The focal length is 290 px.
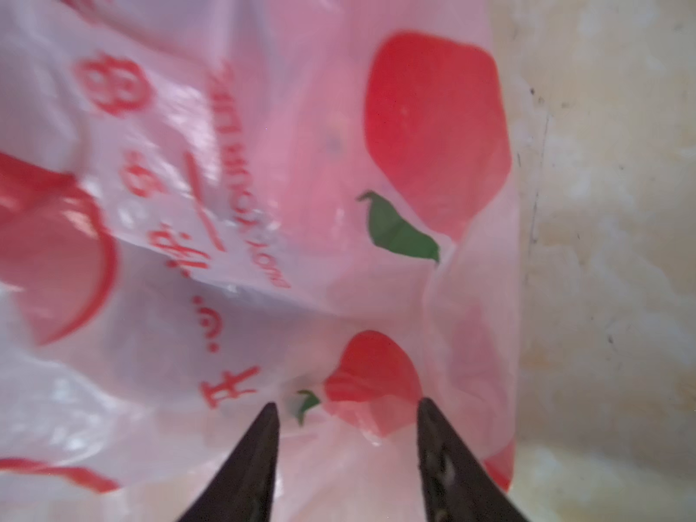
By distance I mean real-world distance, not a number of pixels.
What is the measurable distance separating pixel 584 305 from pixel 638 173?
0.053 meters

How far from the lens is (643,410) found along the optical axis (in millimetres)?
114

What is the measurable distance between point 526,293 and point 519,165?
5.1 centimetres

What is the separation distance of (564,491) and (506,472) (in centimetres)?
2.1

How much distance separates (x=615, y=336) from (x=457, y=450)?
0.090 m

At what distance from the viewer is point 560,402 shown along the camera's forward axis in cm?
12.1

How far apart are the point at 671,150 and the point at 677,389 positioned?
8.5cm

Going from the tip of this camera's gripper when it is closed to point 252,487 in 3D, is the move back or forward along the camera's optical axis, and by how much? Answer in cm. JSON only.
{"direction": "back", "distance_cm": 2.9}

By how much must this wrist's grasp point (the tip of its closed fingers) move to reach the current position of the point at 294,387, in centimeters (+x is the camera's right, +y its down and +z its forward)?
(-2.1, 0.1, 3.2)

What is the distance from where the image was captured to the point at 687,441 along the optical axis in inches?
4.35

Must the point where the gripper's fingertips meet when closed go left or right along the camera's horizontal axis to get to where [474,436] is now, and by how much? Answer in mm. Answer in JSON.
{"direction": "right", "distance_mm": 55}

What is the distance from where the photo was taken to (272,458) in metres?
0.088

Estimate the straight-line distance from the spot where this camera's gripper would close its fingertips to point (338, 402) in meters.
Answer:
0.033

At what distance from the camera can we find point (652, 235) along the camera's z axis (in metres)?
0.116

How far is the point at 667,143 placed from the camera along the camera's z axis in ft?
0.384

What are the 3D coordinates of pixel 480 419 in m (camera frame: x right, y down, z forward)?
(0.055, 0.061, 0.123)

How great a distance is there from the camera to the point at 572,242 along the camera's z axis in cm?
12.2

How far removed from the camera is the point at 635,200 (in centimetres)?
11.8

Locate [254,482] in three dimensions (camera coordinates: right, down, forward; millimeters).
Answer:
(-22, 48, 68)

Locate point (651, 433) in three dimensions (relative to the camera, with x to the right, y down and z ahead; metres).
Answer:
(0.114, 0.060, 0.113)

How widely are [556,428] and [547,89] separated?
132 mm

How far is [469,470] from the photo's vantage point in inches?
2.69
